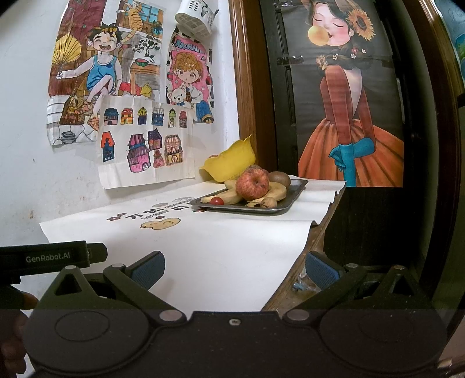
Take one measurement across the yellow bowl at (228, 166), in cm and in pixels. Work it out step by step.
True size ~ 16.6 cm
Edge pixels: (211, 175), (252, 149)
Apparent size = sqrt((252 - 211)**2 + (175 - 149)**2) = 49 px
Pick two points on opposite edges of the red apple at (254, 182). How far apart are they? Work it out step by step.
True size ~ 6.6 cm
Edge pixels: (242, 196), (264, 172)
Apparent size = sqrt((264 - 242)**2 + (196 - 172)**2) = 33 px
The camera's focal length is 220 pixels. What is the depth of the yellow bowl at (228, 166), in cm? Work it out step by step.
Depth = focal length * true size / apparent size = 220 * 16.6 / 49 = 74.5 cm
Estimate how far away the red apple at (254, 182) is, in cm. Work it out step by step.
Depth = focal length * true size / apparent size = 220 * 6.6 / 33 = 44.0 cm
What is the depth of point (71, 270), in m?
0.069
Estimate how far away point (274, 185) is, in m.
0.453
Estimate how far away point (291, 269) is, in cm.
19.6
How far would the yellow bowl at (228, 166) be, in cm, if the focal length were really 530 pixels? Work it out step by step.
Depth = focal length * true size / apparent size = 530 * 16.6 / 49 = 179.6 cm
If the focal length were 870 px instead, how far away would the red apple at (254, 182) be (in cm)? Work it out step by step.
Depth = focal length * true size / apparent size = 870 * 6.6 / 33 = 174.0 cm
